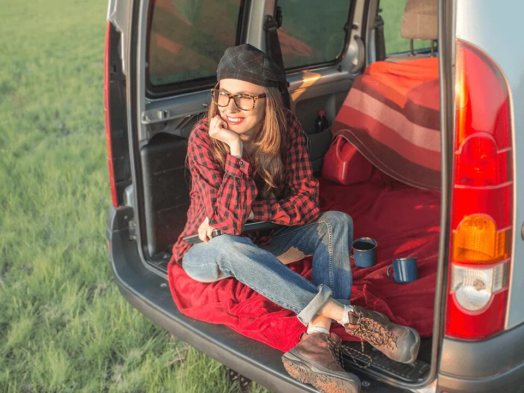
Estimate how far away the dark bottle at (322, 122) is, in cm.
414.8
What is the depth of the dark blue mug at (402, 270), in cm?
284.8
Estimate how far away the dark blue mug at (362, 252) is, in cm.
298.8
